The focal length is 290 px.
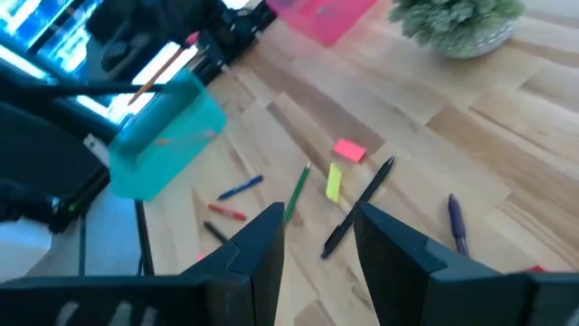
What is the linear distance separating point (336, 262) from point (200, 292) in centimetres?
31.6

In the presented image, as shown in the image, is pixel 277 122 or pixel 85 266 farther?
pixel 85 266

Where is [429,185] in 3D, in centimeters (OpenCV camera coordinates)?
(14.6, 2.3, 31.9)

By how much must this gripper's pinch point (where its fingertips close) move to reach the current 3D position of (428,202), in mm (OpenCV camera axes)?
(131, 22, 202)

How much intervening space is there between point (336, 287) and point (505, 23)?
326mm

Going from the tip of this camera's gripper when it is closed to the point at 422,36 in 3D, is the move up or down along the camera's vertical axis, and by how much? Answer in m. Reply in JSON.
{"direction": "up", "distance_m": 0.162}

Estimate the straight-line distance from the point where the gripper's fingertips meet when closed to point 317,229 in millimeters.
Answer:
261

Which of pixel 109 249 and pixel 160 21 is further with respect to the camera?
pixel 109 249

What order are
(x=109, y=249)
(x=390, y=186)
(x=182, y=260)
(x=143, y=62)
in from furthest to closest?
(x=143, y=62)
(x=109, y=249)
(x=182, y=260)
(x=390, y=186)

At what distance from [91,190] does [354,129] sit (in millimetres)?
660

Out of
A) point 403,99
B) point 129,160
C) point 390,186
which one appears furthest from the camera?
point 129,160

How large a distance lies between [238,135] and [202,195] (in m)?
0.12

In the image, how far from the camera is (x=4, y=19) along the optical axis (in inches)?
107.13

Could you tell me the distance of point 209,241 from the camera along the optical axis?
0.44 meters

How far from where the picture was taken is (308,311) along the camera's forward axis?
12.61 inches

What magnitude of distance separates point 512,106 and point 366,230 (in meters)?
0.32

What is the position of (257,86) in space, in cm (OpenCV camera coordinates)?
(-7.4, -15.1, 57.4)

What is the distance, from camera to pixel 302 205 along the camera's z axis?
39.0 cm

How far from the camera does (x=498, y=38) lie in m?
0.33

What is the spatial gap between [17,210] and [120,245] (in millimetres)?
296

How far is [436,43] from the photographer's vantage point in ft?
1.03

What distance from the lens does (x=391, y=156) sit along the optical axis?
1.176ft

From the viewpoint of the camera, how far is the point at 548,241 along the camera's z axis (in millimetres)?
247

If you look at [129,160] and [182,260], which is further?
[129,160]

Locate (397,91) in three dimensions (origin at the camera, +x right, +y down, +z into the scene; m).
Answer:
(0.139, -0.098, 0.398)

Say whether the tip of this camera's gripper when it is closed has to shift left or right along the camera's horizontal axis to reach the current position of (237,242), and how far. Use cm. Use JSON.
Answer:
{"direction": "left", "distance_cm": 2.5}

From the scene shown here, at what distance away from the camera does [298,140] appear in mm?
448
